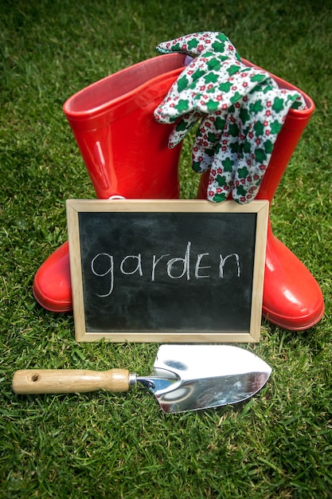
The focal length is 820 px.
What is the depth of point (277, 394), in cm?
95.8
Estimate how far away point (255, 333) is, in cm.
98.6
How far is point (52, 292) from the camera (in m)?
1.007
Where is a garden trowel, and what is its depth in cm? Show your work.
Position in the image: (168, 378)
Endpoints: (13, 383), (271, 371)
Size in pixels = √((271 − 13)² + (383 − 371)²) = 258 px
Physical size ≈ 29.7 cm
Depth = focal length × physical size / size in pixels = 820 × 29.7 / 258 = 94.4 cm
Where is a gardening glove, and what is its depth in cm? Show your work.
Position in the image: (224, 114)
Endpoints: (199, 34), (253, 198)
Size in pixels = √((253 − 199)² + (198 − 34)²) = 173 px
Physical size ≈ 18.3 cm
Depth = focal length × physical size / size in pixels = 820 × 18.3 / 173 = 86.7 cm
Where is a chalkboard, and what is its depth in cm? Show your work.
Position in the image: (167, 269)
Endpoints: (70, 266), (263, 273)
Size in pixels = √((263 − 70)² + (273 − 266)²) = 193 px
Physical size ≈ 22.8 cm
Depth = focal length × physical size / size in pixels = 820 × 22.8 / 193 = 96.9 cm
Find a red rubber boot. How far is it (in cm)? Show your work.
Position in the image: (281, 264)
Endpoints: (276, 77), (290, 328)
Size in pixels = √((290 − 276)² + (328 − 77)²) = 251 px
Physical size ≈ 30.6 cm
Depth = focal length × physical size / size in pixels = 820 × 30.6 / 251 = 100.0 cm
